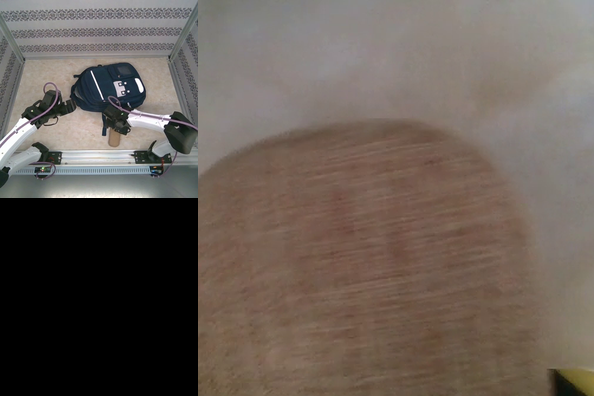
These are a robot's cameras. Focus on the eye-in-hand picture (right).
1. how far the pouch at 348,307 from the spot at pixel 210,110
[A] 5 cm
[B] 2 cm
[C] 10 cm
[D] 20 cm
A
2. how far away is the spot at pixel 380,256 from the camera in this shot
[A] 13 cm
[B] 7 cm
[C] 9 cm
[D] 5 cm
C
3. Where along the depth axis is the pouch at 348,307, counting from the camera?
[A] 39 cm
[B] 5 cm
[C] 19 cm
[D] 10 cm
D
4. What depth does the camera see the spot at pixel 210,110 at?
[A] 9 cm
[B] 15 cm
A
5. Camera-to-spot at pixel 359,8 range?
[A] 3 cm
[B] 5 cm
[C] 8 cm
C
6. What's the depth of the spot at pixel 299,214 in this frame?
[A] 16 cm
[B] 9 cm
B
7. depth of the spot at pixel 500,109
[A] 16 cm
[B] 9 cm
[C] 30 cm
B
